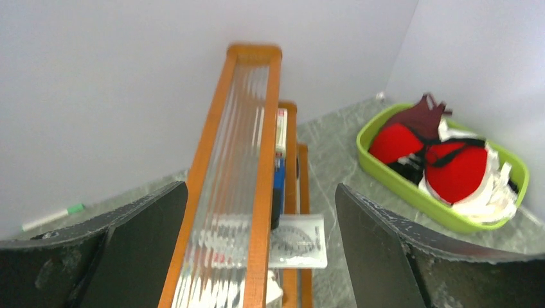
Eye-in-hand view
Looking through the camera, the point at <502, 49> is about 62.3 centimetres away.
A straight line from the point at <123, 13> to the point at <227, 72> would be 18.6 centimetres long.
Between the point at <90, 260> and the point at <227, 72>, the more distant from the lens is the point at <227, 72>.
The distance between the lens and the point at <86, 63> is 45.8 centimetres.
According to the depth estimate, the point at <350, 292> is 52.9 centimetres from the camera.
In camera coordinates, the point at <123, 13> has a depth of 43.9 centimetres.
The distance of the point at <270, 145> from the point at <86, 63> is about 34.7 centimetres.
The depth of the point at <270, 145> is 37.8 centimetres.
